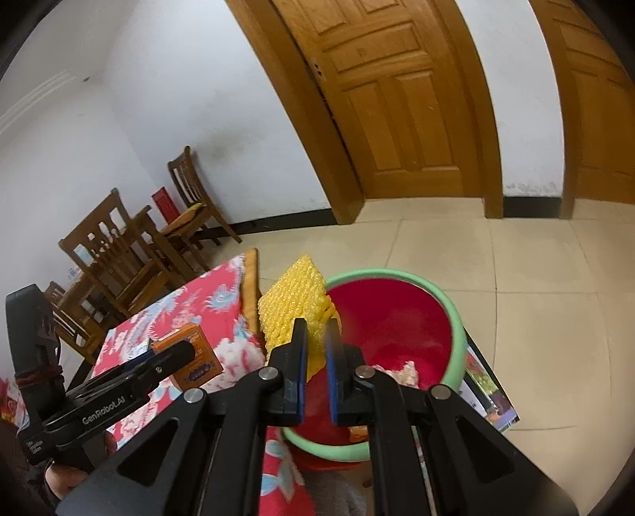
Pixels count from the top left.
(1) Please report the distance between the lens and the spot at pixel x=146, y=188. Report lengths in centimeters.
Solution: 220.9
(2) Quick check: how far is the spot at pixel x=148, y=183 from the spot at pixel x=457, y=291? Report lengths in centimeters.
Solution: 300.6
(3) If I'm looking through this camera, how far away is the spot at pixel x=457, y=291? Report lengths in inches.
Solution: 32.4
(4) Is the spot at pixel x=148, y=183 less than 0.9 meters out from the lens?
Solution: No.
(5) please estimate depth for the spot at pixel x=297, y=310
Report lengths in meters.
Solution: 0.142
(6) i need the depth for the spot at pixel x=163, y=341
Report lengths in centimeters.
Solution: 16.6
